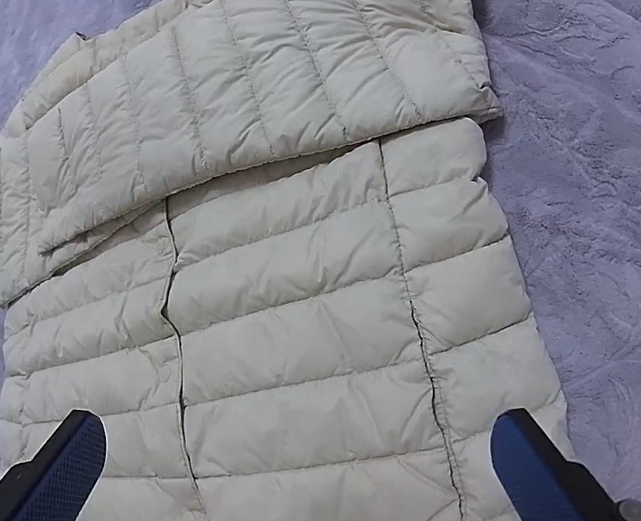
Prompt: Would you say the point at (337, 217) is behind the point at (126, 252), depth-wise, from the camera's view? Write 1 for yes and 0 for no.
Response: 0

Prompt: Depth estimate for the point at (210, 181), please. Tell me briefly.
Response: Roughly 28.4 centimetres.

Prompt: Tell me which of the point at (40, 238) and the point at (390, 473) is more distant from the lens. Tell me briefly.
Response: The point at (40, 238).

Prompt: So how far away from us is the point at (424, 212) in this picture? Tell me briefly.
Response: 22.2 centimetres.

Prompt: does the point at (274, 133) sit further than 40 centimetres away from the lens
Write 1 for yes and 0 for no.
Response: 0

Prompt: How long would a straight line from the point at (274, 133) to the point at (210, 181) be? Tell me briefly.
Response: My estimate is 5.8 centimetres.

